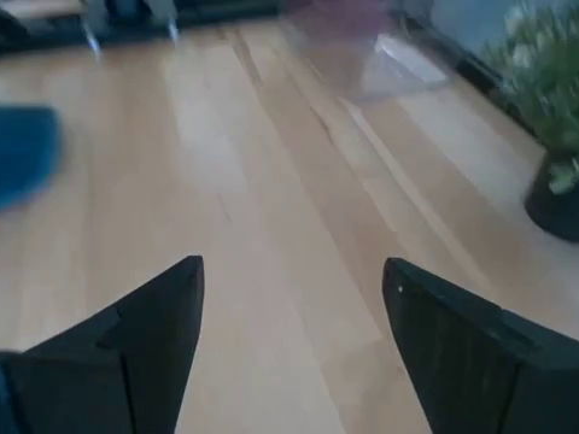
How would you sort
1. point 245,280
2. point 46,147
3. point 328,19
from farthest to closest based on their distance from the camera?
point 328,19 → point 46,147 → point 245,280

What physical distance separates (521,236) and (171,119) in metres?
0.34

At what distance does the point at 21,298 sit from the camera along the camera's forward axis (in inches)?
10.61

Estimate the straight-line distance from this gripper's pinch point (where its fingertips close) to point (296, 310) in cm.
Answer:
17.0

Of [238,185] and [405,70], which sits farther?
[405,70]

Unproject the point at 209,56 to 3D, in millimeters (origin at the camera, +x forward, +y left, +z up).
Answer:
(501, 105, 209)

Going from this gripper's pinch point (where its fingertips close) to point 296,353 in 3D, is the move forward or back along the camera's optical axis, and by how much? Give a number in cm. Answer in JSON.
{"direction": "forward", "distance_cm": 14.3}

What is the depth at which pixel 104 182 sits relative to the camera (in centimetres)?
34.8

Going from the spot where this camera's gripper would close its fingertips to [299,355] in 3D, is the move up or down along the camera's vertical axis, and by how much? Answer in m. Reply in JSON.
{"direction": "down", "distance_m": 0.070}

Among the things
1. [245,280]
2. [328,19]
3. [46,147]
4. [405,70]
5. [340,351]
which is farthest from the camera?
[328,19]

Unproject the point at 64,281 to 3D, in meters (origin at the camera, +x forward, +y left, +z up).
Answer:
(0.280, 0.168, -0.048)

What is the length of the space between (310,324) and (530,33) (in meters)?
0.23

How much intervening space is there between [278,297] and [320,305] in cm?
3.0

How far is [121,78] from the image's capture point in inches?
18.27

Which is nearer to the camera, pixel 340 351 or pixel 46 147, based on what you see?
pixel 340 351

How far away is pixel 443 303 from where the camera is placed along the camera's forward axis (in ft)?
0.27

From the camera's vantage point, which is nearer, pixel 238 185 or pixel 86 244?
pixel 86 244

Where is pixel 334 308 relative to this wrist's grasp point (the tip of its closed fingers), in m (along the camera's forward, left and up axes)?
(0.166, -0.028, -0.045)

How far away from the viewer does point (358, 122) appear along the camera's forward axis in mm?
414

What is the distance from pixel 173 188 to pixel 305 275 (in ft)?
0.48

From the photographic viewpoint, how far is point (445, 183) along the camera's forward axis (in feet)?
1.18

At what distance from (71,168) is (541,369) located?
394 mm

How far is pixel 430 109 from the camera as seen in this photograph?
433 mm

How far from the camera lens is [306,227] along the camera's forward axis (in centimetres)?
32.2

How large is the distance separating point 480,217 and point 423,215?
4.6 cm

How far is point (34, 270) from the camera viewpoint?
11.21 inches

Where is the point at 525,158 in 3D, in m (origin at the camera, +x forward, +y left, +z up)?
(0.383, -0.221, 0.055)
